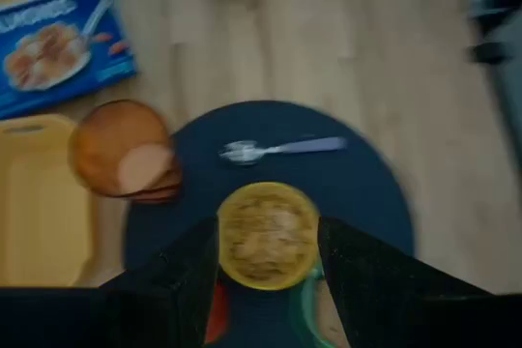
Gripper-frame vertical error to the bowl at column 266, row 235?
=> down 5.1 inches
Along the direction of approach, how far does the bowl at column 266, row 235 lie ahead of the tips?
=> 8.6 inches
